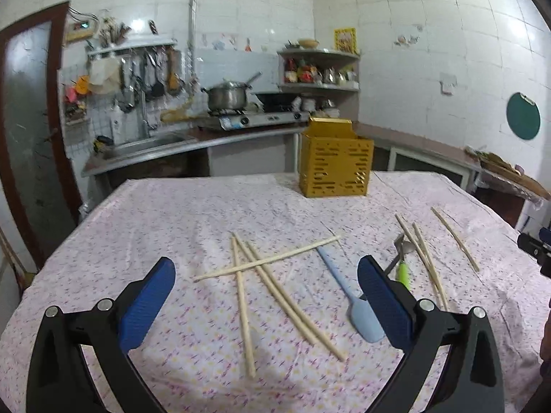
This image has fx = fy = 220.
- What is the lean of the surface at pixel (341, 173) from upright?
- 2 degrees
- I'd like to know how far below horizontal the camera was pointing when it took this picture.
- 29 degrees
